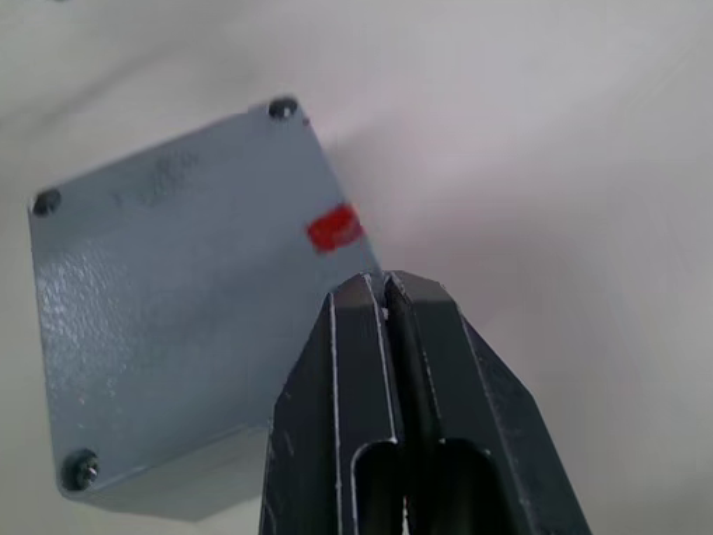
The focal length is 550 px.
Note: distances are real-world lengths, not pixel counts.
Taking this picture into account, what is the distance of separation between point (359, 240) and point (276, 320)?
0.078 feet

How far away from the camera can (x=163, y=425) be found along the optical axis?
0.318 feet

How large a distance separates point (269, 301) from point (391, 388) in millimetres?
47

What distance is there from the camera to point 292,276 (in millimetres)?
108

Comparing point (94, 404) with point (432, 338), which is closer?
point (432, 338)

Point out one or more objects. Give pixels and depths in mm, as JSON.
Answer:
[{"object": "flat grey lid", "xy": [168, 286], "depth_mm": 110}]

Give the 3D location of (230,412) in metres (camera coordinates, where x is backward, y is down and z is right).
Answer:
(-0.096, 0.026, -0.022)

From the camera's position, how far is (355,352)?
2.83 inches

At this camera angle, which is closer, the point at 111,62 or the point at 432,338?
the point at 432,338

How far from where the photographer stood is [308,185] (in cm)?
12.3

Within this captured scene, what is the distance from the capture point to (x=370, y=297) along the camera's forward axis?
3.64 inches

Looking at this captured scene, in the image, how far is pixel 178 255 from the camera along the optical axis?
0.373ft

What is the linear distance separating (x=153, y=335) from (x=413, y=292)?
5.2cm

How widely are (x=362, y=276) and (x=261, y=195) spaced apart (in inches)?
1.33

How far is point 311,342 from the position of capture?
82mm

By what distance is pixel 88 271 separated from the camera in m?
0.11

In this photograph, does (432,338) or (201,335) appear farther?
(201,335)

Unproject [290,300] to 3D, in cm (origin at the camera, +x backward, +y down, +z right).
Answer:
(-10.5, 0.6, -1.3)
